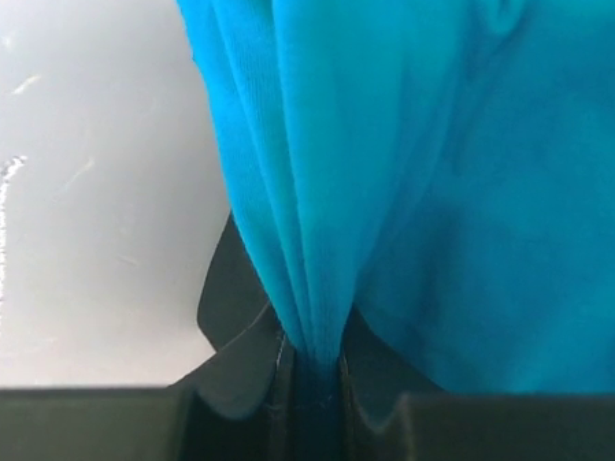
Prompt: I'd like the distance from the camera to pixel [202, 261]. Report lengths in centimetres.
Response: 27.7 centimetres.

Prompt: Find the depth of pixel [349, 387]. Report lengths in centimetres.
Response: 8.0 centimetres.

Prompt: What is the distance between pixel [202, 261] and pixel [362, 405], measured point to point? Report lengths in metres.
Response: 0.218 metres.

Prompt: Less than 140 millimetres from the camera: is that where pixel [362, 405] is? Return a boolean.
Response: True

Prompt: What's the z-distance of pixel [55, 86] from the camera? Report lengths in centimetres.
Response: 19.9 centimetres.

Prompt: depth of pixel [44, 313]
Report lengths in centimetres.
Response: 22.6 centimetres.

